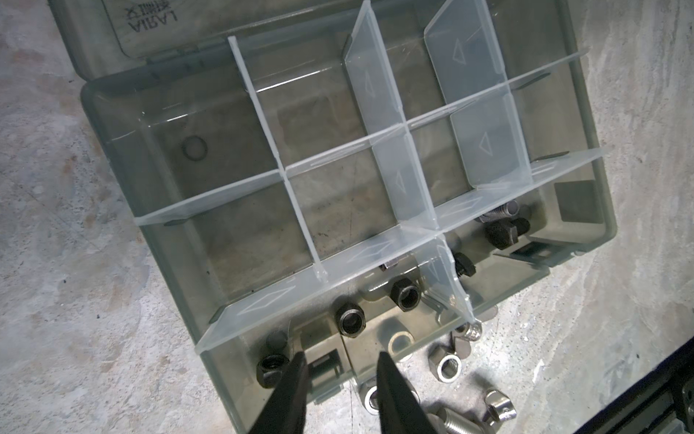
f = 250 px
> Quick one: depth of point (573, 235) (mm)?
About 211 mm.
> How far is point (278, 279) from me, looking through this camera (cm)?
Estimated at 18.2 cm.
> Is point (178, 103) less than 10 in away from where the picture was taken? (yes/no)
Yes
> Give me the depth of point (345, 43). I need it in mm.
Its depth is about 168 mm.
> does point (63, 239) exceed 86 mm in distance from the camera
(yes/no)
Yes
